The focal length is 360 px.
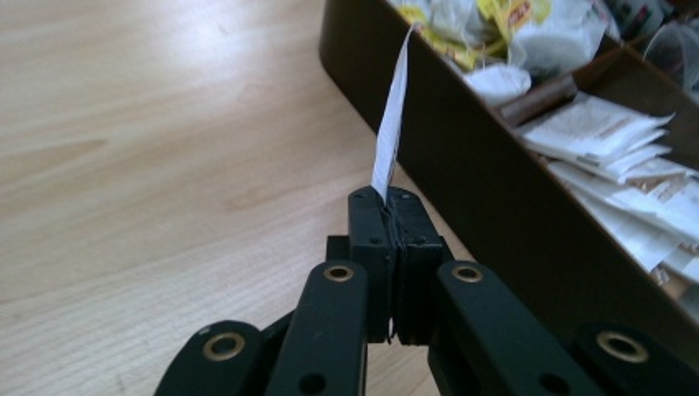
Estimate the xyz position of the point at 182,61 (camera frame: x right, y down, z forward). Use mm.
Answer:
(-88, -72, 188)

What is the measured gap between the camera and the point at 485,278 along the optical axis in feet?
0.229

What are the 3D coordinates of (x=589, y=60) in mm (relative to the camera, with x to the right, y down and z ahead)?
(121, -69, 178)

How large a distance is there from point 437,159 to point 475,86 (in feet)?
0.110

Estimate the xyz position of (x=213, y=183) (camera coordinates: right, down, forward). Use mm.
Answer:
(-60, -6, 159)

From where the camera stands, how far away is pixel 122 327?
0.126 meters

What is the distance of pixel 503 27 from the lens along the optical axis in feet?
0.576

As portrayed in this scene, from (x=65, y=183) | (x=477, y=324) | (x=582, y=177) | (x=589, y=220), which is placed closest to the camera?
(x=477, y=324)

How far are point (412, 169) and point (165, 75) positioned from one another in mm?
134

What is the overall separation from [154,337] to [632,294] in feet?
0.523

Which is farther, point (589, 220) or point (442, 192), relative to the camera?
point (442, 192)

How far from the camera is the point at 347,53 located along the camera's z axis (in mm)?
180

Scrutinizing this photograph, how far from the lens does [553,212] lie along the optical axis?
0.121 m

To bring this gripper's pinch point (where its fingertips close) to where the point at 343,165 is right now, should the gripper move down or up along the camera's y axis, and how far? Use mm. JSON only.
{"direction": "up", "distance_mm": 22}

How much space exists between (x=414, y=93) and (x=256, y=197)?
0.083 metres

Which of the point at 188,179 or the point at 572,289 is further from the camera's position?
the point at 188,179

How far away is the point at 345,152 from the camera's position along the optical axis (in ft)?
0.595

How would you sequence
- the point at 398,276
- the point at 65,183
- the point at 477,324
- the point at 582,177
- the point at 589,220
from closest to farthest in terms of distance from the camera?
the point at 477,324
the point at 398,276
the point at 589,220
the point at 65,183
the point at 582,177

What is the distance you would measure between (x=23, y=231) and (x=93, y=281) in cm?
3.4

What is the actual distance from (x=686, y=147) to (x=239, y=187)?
0.225 m

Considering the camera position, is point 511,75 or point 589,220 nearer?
point 589,220

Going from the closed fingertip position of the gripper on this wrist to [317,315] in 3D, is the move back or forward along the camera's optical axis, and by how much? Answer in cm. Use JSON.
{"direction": "back", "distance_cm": 5.2}

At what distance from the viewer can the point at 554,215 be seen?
0.397 ft

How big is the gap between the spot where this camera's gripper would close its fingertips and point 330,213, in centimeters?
5.5

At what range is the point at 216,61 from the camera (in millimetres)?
193

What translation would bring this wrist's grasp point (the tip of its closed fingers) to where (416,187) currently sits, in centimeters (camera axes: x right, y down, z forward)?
(2.4, -1.2, 6.7)

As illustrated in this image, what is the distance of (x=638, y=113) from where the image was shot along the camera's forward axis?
0.628ft
